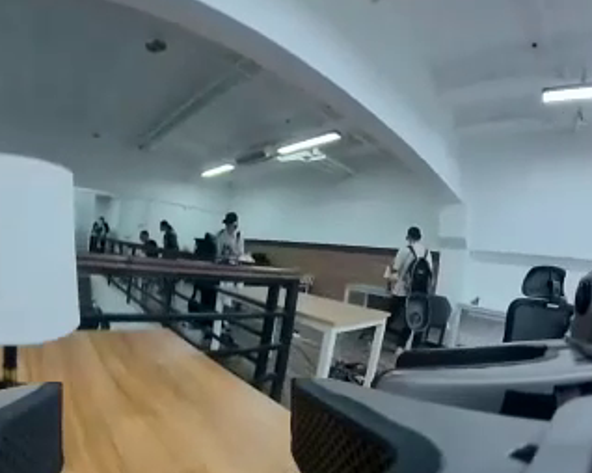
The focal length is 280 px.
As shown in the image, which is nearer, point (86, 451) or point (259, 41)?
point (86, 451)

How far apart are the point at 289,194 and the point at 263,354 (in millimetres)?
5119

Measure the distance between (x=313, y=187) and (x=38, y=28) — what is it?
5.50m

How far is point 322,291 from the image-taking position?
571.5 cm

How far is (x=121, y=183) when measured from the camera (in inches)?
199.48

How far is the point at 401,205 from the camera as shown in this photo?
5.09m

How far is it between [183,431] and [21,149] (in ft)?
20.56

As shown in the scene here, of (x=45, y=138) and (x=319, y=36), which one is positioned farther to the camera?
(x=45, y=138)

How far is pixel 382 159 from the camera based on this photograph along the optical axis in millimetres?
5385

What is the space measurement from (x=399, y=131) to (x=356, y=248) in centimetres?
313.3

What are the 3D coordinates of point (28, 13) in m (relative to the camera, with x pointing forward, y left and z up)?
(1.684, 2.619, 2.654)

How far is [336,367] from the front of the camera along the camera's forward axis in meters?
2.69

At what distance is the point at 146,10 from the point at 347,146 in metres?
4.74

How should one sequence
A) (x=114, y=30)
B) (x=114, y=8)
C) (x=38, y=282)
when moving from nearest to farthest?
1. (x=38, y=282)
2. (x=114, y=8)
3. (x=114, y=30)

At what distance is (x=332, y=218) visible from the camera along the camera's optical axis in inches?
230.49

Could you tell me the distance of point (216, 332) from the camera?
2326mm

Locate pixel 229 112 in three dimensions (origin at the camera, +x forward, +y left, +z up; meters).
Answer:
(4.593, 1.014, 2.151)

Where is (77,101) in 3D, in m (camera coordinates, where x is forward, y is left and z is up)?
(3.528, 3.486, 2.454)

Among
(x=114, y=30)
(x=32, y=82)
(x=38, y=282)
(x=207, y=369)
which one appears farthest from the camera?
(x=32, y=82)

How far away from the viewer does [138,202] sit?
5.27m

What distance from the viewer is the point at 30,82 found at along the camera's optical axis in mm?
2736

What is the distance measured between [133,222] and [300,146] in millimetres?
3665

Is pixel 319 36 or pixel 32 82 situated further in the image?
pixel 32 82
